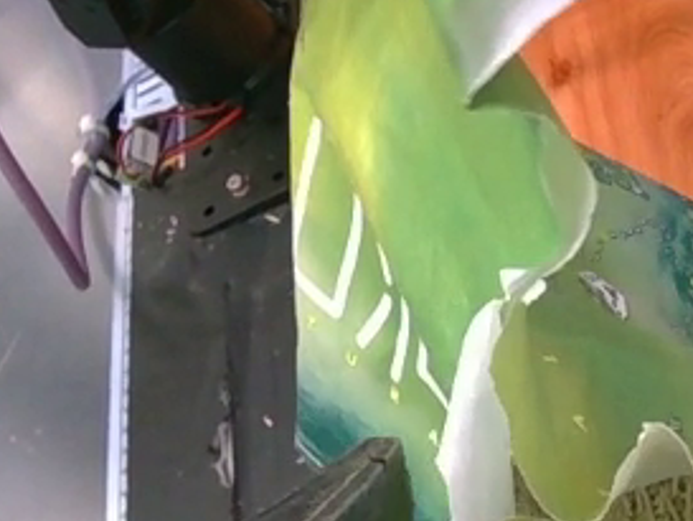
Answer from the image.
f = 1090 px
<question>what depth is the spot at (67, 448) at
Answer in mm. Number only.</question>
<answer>541</answer>
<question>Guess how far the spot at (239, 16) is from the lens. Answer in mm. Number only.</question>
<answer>568</answer>
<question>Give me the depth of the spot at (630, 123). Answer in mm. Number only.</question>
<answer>452</answer>
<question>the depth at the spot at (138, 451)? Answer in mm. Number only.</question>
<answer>511</answer>
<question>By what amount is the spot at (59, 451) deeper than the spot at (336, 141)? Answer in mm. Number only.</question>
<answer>317</answer>
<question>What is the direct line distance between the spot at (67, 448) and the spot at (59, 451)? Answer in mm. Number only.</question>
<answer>4</answer>
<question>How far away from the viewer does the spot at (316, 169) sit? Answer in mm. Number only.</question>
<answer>244</answer>
